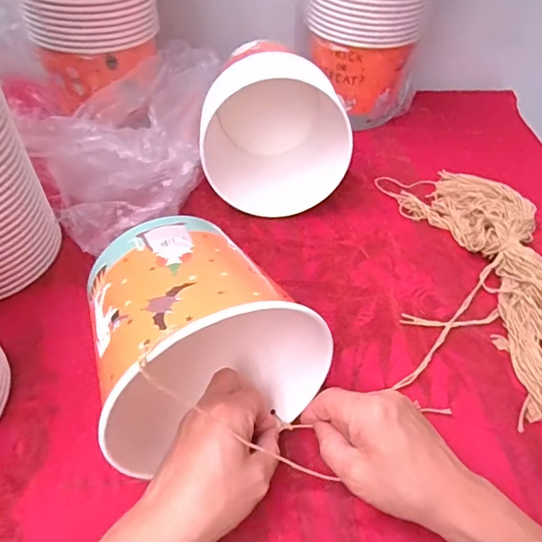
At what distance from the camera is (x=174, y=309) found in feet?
0.881

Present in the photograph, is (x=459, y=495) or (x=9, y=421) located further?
(x=9, y=421)

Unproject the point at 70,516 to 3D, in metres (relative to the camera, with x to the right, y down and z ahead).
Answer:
(-0.144, 0.176, 0.325)

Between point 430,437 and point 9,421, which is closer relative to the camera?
point 430,437

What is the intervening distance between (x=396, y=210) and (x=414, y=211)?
0.073ft

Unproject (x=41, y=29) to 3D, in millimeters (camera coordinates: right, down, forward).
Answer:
(-275, -289, 544)

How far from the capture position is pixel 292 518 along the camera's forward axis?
0.333 meters

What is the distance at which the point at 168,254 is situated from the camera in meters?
0.312

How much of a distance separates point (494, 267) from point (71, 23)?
1.866 ft

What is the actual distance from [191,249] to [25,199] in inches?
9.71

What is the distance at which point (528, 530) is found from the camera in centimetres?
27.8

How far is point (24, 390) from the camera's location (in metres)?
0.389

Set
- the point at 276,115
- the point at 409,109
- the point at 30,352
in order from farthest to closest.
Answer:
the point at 409,109 → the point at 276,115 → the point at 30,352

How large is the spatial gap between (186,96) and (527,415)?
532 millimetres

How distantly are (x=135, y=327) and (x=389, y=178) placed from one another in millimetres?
452

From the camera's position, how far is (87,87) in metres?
0.593

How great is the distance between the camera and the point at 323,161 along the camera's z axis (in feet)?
1.858

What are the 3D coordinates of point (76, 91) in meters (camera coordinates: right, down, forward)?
(-0.255, -0.235, 0.595)

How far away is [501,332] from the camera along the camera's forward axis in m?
0.452

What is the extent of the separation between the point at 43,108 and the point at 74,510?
0.542 m

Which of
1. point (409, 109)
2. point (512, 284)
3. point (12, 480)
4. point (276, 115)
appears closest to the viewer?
point (12, 480)

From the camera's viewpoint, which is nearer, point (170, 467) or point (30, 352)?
point (170, 467)

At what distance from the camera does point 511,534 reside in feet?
0.899
